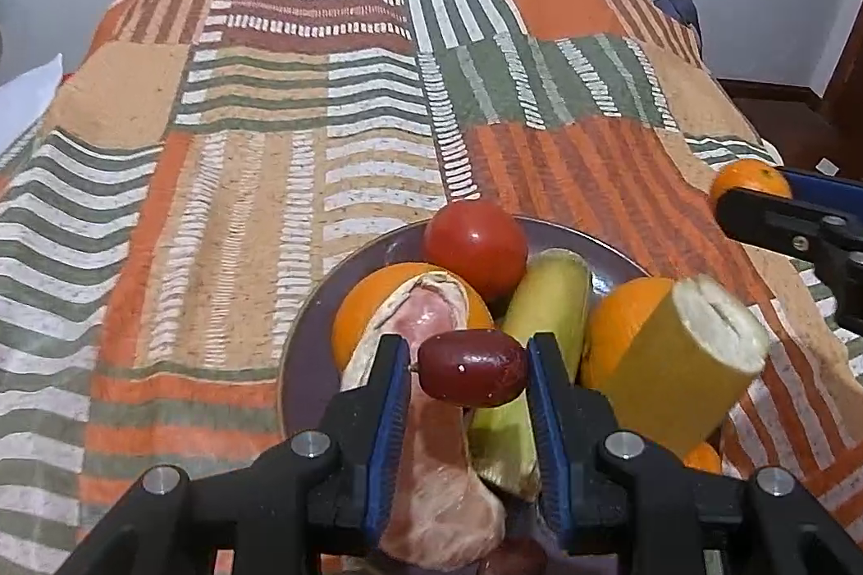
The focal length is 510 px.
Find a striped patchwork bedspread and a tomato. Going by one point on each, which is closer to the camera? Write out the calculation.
Striped patchwork bedspread: at (89, 320), depth ~ 19.3 cm
Tomato: at (472, 238), depth ~ 22.0 cm
Compare the depths: 19.3 < 22.0
Answer: striped patchwork bedspread
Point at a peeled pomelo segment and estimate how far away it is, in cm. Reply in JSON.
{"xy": [700, 349], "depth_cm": 11.3}
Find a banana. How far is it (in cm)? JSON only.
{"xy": [550, 301], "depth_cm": 20.9}
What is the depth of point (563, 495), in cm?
6.8
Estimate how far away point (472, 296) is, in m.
0.196
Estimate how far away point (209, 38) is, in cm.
37.5
